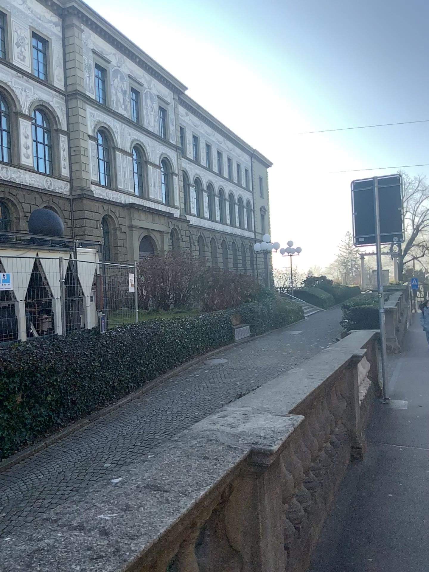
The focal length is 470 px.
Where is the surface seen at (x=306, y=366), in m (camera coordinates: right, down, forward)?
(0.71, 0.66, 3.62)

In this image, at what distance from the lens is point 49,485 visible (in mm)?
1434

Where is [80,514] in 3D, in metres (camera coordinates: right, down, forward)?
(-0.33, 0.58, 1.17)

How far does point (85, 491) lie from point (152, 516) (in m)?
0.24

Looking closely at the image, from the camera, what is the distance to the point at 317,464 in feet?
11.6

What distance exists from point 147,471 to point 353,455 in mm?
3744

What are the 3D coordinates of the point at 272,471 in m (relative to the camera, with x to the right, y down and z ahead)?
(0.25, 0.80, 1.98)

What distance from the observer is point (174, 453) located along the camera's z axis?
1639 mm

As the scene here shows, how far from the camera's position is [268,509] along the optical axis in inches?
78.8

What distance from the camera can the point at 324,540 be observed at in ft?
10.2

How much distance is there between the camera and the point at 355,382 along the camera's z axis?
15.9ft

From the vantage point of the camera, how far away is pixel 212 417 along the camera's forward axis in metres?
2.10

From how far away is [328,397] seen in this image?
13.3ft

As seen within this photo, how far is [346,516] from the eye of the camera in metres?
3.44
